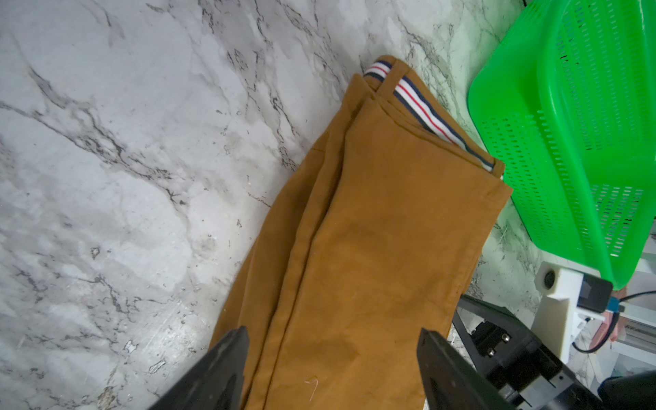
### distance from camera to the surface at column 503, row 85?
23.7 cm

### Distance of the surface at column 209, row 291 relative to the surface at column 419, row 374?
21.4 cm

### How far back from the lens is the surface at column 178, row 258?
16.8 cm

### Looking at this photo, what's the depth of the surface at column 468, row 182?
23.1 cm

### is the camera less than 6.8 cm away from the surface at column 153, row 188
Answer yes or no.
no

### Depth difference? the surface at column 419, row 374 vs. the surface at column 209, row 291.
5.5 cm

